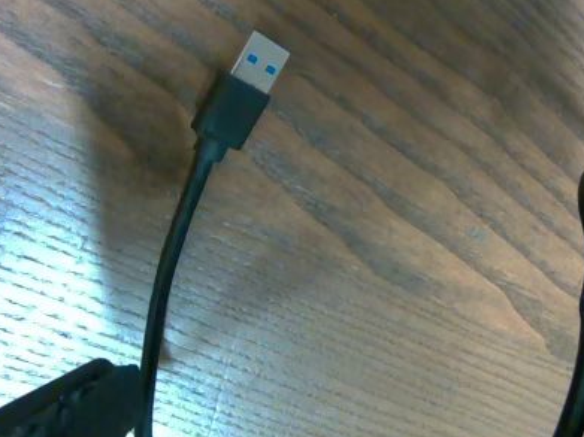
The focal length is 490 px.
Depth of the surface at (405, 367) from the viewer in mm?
Roughly 167mm from the viewpoint.
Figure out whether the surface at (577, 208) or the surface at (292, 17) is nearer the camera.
The surface at (292, 17), it seems.
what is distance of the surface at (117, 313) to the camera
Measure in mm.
Depth: 146mm.
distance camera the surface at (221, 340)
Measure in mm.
It's about 153mm away.
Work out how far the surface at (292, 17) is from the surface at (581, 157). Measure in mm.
Somewhere around 114mm.
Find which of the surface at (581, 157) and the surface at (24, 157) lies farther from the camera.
The surface at (581, 157) is farther.
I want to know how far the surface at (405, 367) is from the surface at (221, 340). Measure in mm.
It comes to 64mm.
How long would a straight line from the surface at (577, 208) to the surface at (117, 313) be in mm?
159mm
